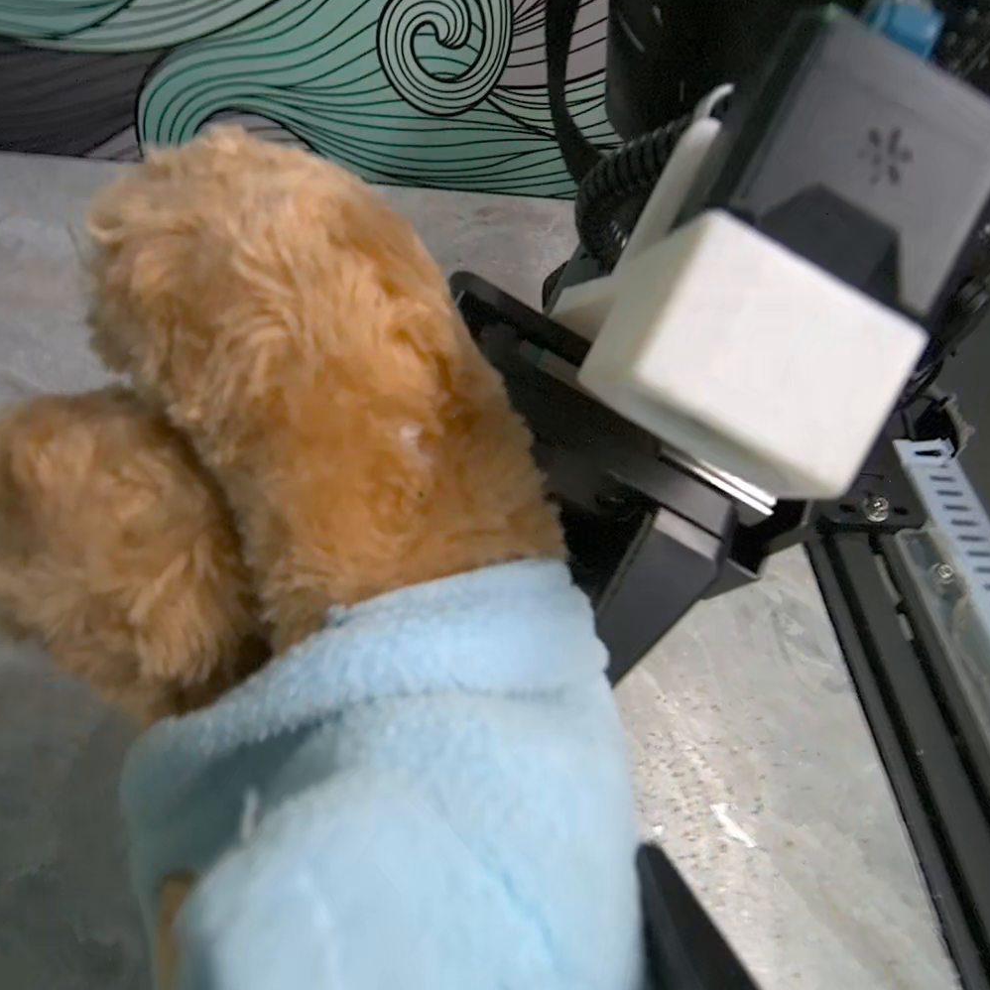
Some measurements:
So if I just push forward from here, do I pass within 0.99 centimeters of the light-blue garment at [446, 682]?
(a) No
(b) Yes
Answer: a
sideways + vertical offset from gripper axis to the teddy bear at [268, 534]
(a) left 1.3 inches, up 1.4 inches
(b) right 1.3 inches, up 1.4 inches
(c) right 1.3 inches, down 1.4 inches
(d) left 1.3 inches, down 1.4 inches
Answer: a
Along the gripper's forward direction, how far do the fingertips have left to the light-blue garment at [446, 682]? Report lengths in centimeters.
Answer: 1.1 centimeters
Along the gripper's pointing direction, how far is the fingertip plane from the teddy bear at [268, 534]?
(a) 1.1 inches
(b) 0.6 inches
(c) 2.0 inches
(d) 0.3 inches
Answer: a
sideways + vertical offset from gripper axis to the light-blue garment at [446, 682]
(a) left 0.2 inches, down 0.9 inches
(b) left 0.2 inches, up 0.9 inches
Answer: b
